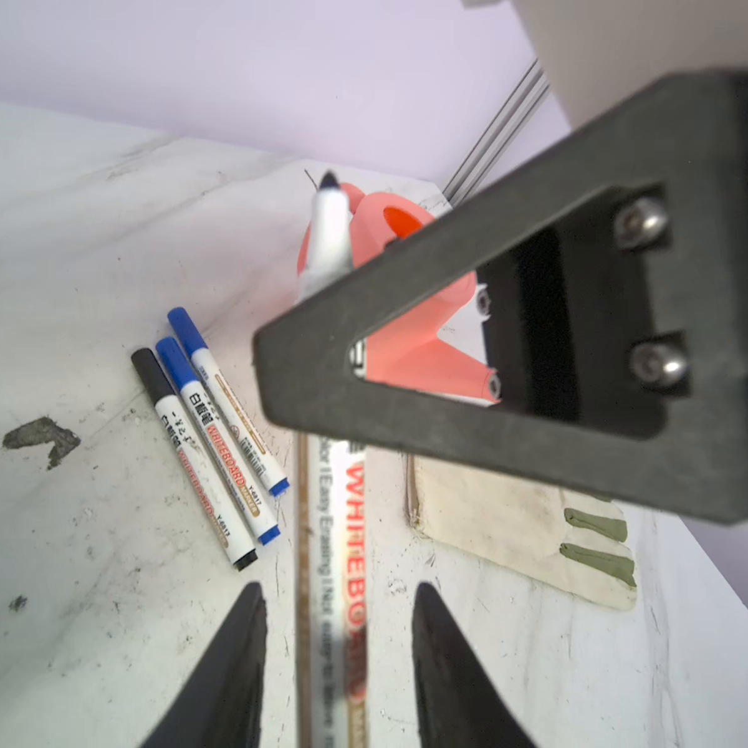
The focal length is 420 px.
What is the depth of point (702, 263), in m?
0.063
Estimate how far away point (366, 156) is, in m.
0.563
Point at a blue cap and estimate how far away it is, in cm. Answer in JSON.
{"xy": [182, 325], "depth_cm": 28.6}
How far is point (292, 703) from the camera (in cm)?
21.2
